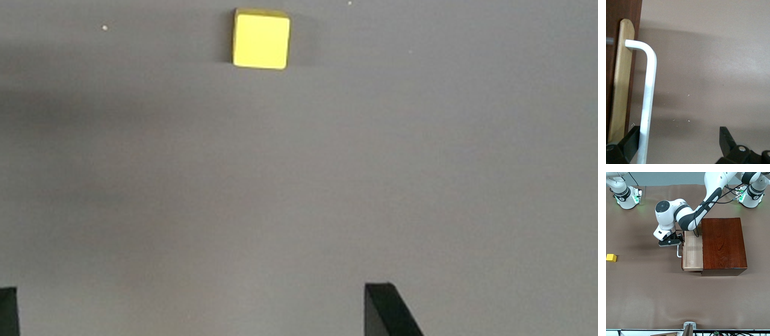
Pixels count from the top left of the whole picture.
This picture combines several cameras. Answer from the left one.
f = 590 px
Input: What direction, left or right, puts the gripper in line with the yellow block near <262, 40>?
Output: right
Input: What's the remaining forward stroke to the yellow block near <262, 40>?
Output: 40 cm
